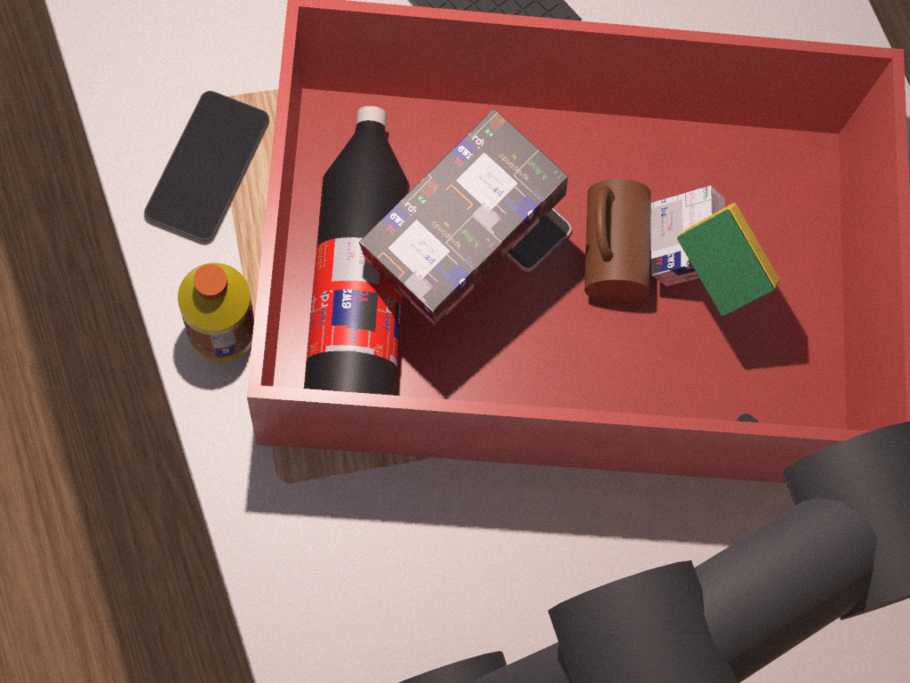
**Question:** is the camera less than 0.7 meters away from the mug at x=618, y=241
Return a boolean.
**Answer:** False

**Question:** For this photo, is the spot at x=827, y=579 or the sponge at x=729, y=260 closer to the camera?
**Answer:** The nearer one is the spot at x=827, y=579.

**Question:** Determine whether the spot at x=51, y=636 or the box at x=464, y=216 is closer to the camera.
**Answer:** It looks like the box at x=464, y=216 is nearer.

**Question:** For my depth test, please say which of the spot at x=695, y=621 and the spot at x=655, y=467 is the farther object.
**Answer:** That's the spot at x=655, y=467.

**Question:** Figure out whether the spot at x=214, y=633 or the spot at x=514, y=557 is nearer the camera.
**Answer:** The spot at x=514, y=557, it seems.

